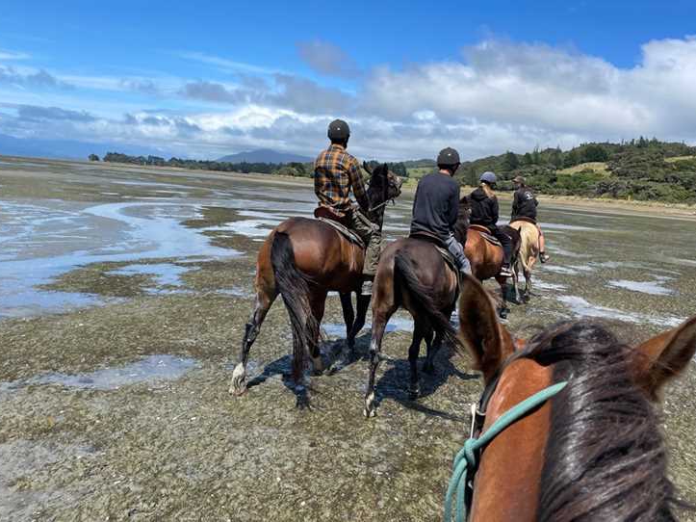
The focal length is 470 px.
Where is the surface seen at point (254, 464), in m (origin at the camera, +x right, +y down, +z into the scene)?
(-0.89, 1.96, 4.54)

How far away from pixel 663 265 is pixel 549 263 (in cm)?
487

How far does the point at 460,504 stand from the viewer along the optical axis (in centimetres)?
171

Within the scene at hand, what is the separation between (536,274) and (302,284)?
10.7m

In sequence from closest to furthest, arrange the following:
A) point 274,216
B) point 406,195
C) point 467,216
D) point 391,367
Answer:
point 391,367 → point 467,216 → point 274,216 → point 406,195

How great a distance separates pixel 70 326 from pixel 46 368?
68.6 inches

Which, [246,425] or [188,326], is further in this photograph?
[188,326]

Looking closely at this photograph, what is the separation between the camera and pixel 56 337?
7479mm

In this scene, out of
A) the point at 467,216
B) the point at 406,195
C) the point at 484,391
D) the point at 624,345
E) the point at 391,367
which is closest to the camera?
the point at 624,345

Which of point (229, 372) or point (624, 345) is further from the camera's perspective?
point (229, 372)

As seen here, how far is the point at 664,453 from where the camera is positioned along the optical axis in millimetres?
1085

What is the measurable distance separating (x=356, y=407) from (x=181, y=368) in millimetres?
2593

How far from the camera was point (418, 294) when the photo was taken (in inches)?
228

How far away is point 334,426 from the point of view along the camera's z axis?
17.5 feet

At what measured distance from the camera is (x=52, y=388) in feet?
19.2

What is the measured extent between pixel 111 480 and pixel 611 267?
16.4 meters

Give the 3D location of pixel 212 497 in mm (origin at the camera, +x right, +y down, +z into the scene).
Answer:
(-1156, 2020, 4057)

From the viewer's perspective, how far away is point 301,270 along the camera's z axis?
6.08 m

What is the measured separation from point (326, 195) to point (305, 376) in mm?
2624

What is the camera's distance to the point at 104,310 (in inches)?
349

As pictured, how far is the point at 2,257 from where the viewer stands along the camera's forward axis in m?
12.6

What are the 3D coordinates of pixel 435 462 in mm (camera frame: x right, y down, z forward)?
(883, 2028, 4656)

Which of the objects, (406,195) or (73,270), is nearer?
(73,270)
